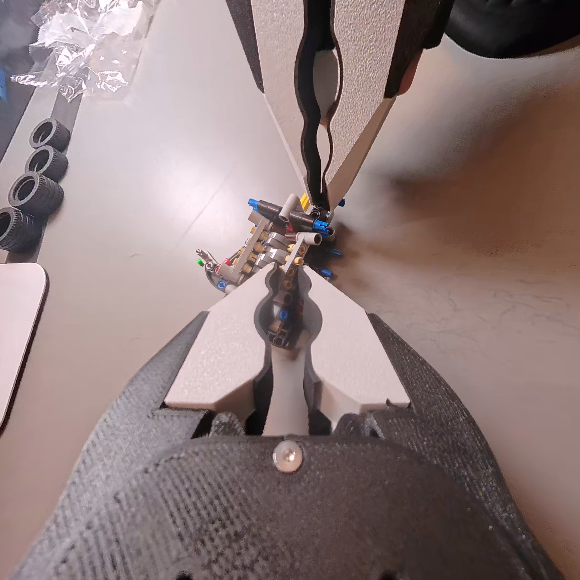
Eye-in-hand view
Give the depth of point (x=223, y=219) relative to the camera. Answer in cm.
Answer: About 20.9 cm.
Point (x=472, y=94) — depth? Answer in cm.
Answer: About 18.0 cm.
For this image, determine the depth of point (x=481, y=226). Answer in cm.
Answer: About 15.7 cm.
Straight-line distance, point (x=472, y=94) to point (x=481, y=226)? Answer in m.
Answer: About 0.107 m.
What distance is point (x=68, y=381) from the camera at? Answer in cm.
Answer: About 20.5 cm.
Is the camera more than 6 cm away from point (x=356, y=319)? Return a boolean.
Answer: True
